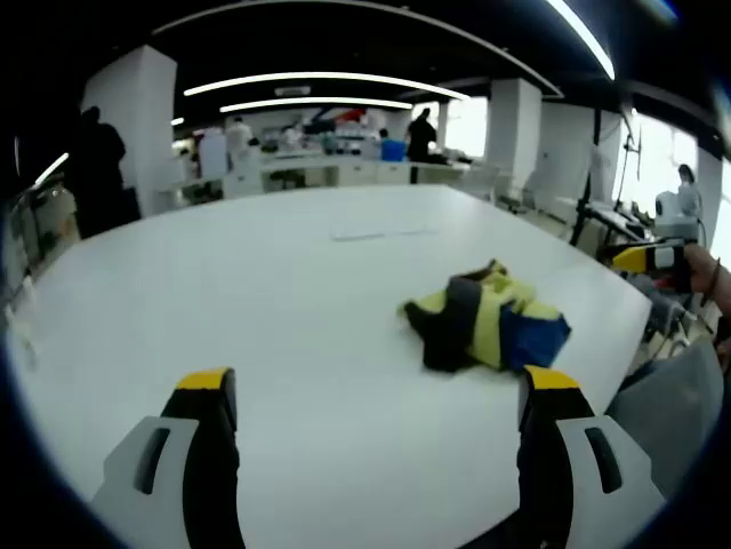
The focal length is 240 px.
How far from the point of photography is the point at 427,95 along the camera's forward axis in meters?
5.298

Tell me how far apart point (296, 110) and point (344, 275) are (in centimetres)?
667.2

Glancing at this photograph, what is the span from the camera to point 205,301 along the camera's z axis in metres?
0.337

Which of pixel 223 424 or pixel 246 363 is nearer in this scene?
pixel 223 424

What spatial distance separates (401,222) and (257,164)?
6.413 feet

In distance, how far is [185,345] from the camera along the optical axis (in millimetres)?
248

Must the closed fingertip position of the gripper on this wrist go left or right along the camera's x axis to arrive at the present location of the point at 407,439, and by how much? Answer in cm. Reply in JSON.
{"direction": "right", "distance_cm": 3.3}

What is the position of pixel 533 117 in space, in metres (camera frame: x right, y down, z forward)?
(3.012, -2.852, 3.175)

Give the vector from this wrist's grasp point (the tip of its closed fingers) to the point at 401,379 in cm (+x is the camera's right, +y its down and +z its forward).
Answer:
(3.2, 7.0, 12.1)

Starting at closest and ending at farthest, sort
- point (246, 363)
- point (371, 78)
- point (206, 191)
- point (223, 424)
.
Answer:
point (223, 424) < point (246, 363) < point (206, 191) < point (371, 78)

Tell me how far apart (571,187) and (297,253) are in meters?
4.914

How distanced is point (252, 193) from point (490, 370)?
7.754 ft

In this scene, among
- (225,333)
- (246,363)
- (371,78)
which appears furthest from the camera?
(371,78)

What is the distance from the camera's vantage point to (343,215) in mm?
729

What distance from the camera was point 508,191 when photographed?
3344 mm

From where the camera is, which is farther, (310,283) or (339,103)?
(339,103)

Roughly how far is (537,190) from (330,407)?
16.182ft

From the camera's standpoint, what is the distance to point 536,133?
3328mm

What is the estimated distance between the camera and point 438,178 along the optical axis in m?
3.242

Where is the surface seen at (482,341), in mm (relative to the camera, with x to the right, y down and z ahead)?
(124, 84, 251)

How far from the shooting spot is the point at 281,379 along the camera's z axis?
0.767 ft

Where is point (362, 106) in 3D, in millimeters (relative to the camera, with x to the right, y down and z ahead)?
(-329, -4469, 5668)

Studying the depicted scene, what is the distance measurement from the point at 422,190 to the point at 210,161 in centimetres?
199.0

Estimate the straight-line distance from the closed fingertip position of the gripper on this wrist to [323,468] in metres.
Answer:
0.130

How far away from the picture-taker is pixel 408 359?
0.270 metres

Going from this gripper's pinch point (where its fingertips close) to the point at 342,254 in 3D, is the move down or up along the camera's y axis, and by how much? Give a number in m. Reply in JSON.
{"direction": "up", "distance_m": 0.079}

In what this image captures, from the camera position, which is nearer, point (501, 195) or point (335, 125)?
point (501, 195)
